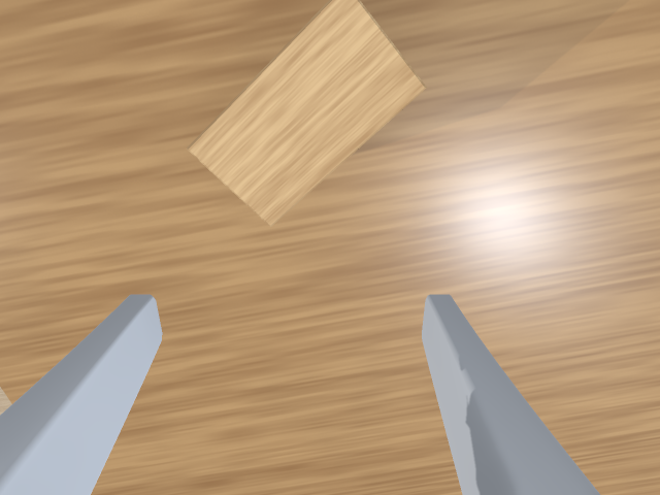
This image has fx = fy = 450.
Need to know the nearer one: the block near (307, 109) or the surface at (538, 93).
Pretty sure it's the block near (307, 109).
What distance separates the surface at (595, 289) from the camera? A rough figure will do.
About 29cm.
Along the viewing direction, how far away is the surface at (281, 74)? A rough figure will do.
The camera is 16cm from the surface at (281, 74).
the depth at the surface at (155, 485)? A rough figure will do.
Looks like 36cm.
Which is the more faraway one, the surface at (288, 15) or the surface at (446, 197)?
Probably the surface at (446, 197).
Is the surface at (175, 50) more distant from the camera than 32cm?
no
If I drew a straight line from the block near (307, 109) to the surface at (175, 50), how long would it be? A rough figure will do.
That's roughly 10cm.
